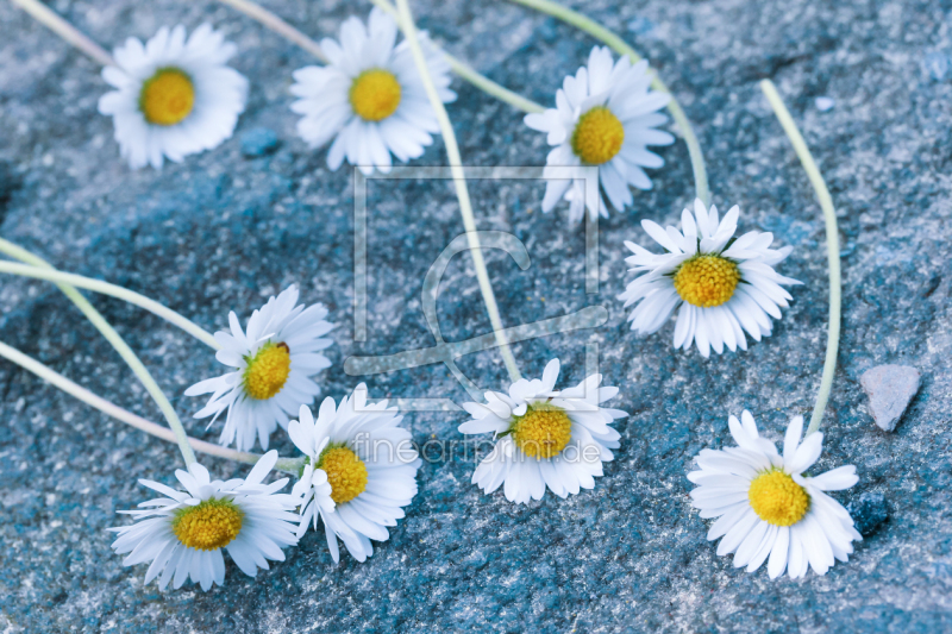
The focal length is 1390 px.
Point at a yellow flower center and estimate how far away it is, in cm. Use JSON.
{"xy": [208, 525], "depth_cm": 16.1}
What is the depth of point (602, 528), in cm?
16.8
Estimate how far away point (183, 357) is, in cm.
18.8
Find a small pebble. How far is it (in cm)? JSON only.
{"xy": [889, 393], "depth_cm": 17.0}
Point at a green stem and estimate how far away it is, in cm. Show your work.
Position in the image: (830, 249)
Endpoints: (772, 82), (818, 427)
Apparent span = sqrt((818 - 772)^2 + (427 - 82)^2) = 348 px
Real span: about 4.5 cm
Depth = focal length * real span / apparent span = 1390 * 4.5 / 348 = 18.0 cm
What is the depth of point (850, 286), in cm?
18.0
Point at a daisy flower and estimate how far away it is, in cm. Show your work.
Position in the image: (210, 527)
Endpoints: (114, 548), (298, 501)
Apparent span = sqrt((298 - 114)^2 + (548 - 501)^2) = 190 px
Real span: about 2.2 cm
Depth = focal length * real span / apparent span = 1390 * 2.2 / 190 = 16.1 cm
